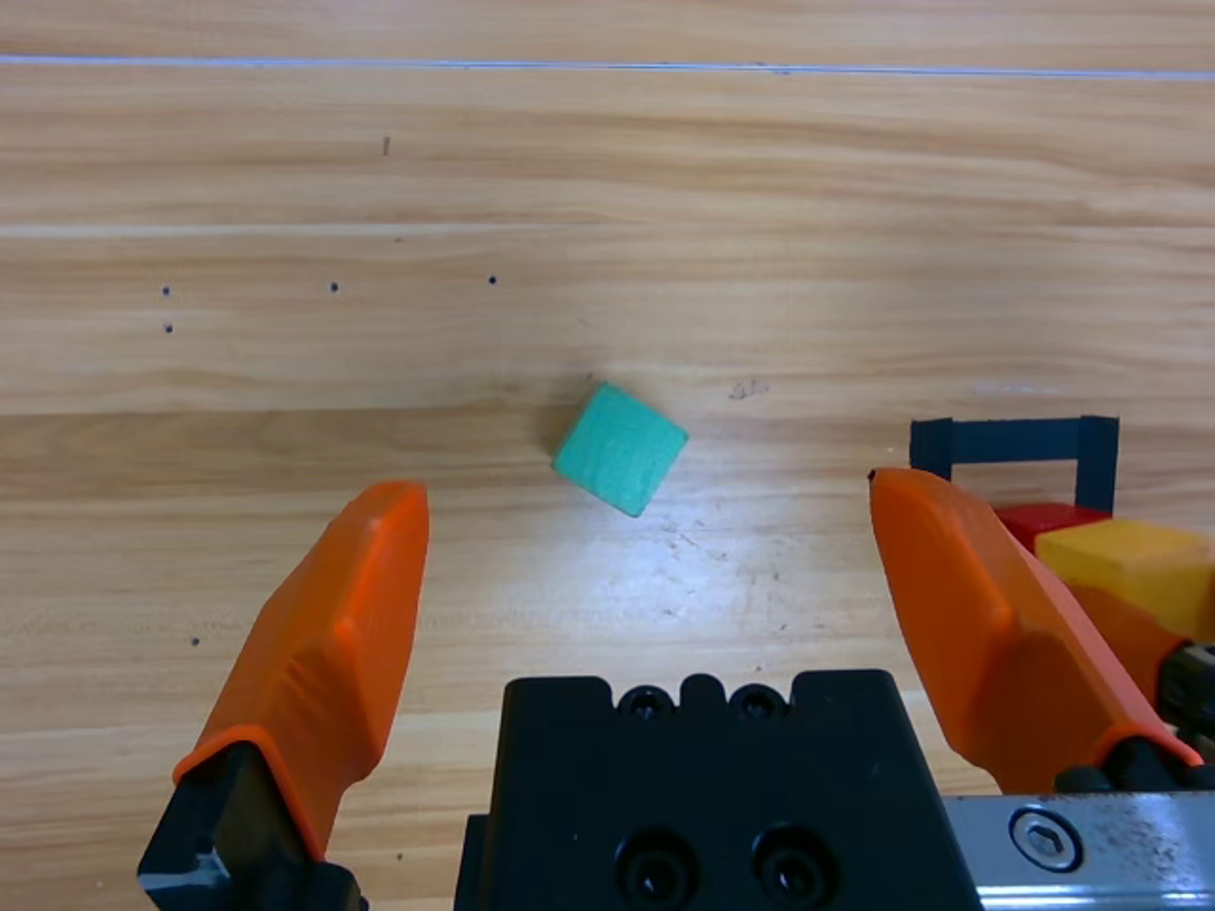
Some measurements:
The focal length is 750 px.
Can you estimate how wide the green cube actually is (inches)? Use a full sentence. The green cube measures 1.6 in across.
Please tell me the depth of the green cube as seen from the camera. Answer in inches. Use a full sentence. The photo places the green cube at a depth of 11.5 in.
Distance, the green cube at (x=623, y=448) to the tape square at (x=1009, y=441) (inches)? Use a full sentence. The real-world distance between the green cube and the tape square is approximately 7.4 in.
